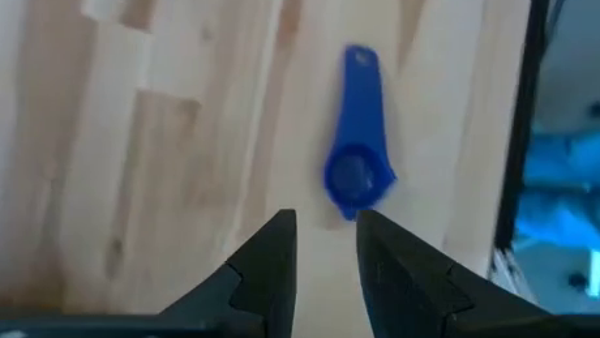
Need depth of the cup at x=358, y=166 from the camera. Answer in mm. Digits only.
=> 325
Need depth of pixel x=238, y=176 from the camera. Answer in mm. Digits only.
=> 309
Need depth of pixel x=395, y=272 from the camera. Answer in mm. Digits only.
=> 77
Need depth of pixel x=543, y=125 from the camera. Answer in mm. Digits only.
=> 1420
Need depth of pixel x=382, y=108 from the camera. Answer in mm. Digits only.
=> 323
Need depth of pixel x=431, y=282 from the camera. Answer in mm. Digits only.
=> 69
